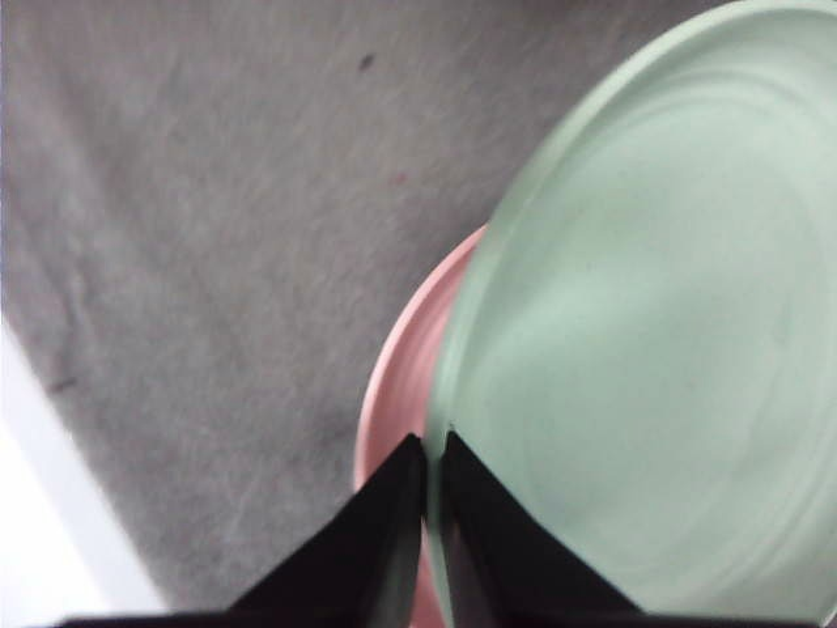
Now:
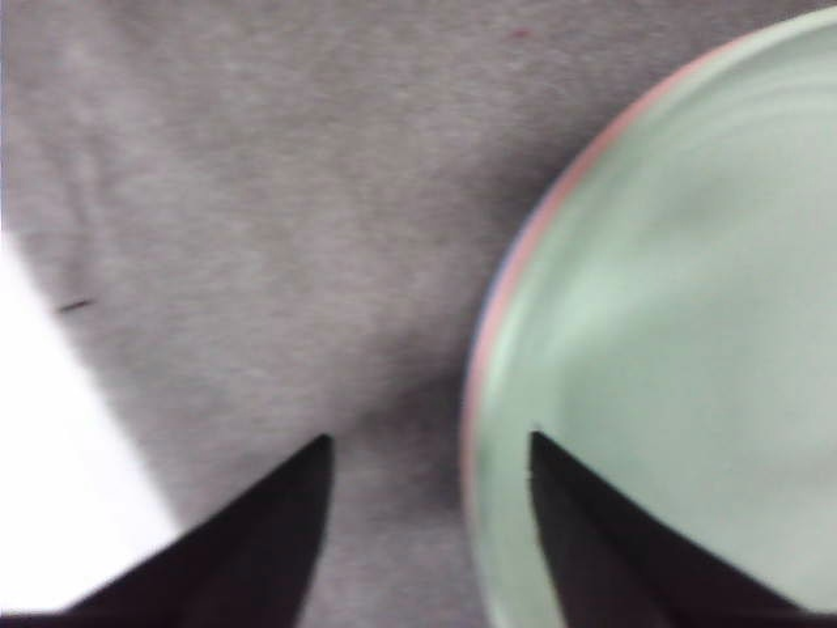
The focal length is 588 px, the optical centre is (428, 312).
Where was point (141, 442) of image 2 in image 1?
[113, 489]
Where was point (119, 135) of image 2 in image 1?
[101, 257]
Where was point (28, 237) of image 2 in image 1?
[30, 337]
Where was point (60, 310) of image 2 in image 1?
[53, 390]
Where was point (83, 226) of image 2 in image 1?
[71, 325]
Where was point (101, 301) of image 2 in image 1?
[84, 381]
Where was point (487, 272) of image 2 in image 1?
[382, 348]
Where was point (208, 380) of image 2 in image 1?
[167, 438]
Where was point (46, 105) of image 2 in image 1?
[45, 236]
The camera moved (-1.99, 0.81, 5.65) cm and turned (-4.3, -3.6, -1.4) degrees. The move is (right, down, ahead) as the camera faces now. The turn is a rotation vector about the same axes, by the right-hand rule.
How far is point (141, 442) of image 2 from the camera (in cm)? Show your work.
In image 1: (113, 489)
Lens distortion: small
Corrected for the turn = (113, 489) rotated by (4.3, 3.6, 1.4) degrees = (161, 430)
Parallax in x = 161 - 141 = 20 px
Pixels from centre = 161 - 428 = -267 px
Depth = (focal length * move right - pixels from centre * move ahead) / parallax = (588 * (-1.99) - (-267) * 5.65) / 20 = (-1170.12 - (-1508.55)) / 20 = 338.43 / 20 = 16.9 cm
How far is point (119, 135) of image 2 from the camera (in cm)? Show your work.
In image 1: (101, 257)
Lens distortion: small
Corrected for the turn = (101, 257) rotated by (4.3, 3.6, 1.4) degrees = (147, 207)
Parallax in y = 207 - 135 = 72 px
Pixels from centre = 207 - 312 = -105 px
Depth = (focal length * move down - pixels from centre * move ahead) / parallax = (588 * 0.81 - (-105) * 5.65) / 72 = (476.28 - (-593.25)) / 72 = 1069.53 / 72 = 14.9 cm
